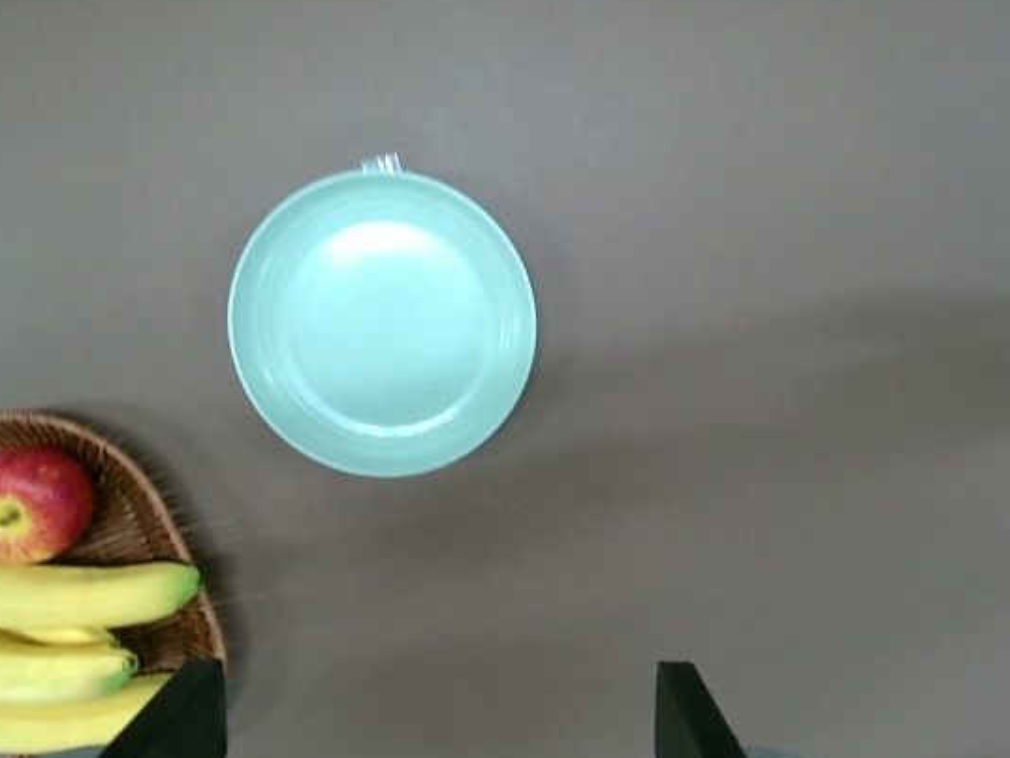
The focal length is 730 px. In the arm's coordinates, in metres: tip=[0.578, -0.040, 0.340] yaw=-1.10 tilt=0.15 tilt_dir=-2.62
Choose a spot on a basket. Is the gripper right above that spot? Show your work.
Basket: at (128, 506)
Where the gripper would land: (469, 377)
Offset right in the picture ≈ -0.238 m
Offset up in the picture ≈ -0.084 m
Picture right, in the arm's axes = (cos(yaw), sin(yaw)) = (cos(-1.10), sin(-1.10)) = (0.454, -0.891)
Picture up, in the arm's axes = (-sin(yaw), cos(yaw)) = (0.891, 0.454)
Move = offset right × picture right + offset up × picture up = -0.238 × (0.454, -0.891) + (-0.084) × (0.891, 0.454) = (-0.183, 0.174) m
Goal = tip + move = (0.578, -0.040) + (-0.183, 0.174) = (0.395, 0.134) m
Length of the move = √((-0.183)² + 0.174²) = 0.253 m
Lined up (within 0.02 m)? 0.253 ≥ 0.02, so no
